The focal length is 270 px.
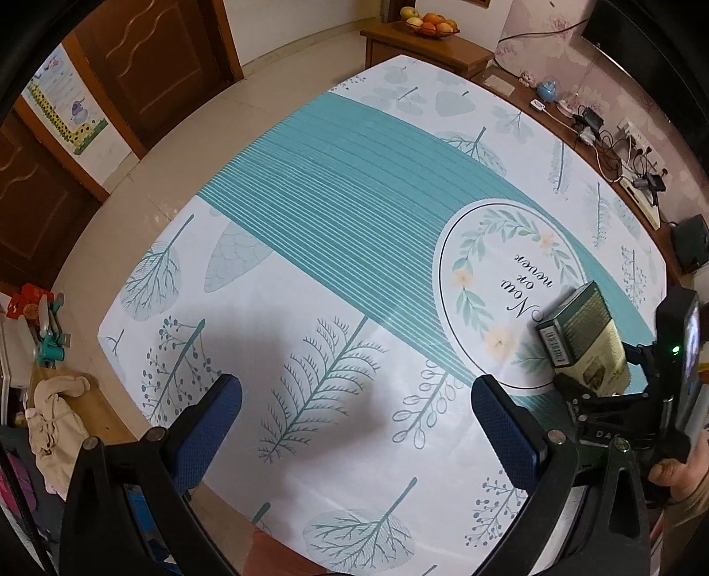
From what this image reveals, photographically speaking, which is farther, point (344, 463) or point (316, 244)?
point (316, 244)

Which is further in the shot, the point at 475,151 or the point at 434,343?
the point at 475,151

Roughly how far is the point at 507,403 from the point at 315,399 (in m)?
0.149

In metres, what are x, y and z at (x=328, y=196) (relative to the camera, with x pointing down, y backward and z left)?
(-0.098, -0.248, 0.024)

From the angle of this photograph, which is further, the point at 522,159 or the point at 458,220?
the point at 522,159

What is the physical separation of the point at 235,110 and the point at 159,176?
0.575 meters

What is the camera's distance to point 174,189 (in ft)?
3.417

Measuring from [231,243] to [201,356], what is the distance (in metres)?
0.106

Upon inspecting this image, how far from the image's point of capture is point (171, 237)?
0.773 ft

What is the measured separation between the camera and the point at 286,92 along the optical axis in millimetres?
1236

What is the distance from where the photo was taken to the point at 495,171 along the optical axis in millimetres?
265

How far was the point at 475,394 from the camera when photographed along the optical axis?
0.106 meters

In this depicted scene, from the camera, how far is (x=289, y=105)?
3.919ft

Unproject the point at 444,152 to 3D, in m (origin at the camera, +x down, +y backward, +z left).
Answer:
(-0.170, -0.269, -0.105)

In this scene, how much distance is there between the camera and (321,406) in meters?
0.198

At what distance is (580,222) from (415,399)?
1.018 ft

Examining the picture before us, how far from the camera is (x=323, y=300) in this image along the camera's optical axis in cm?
22.1
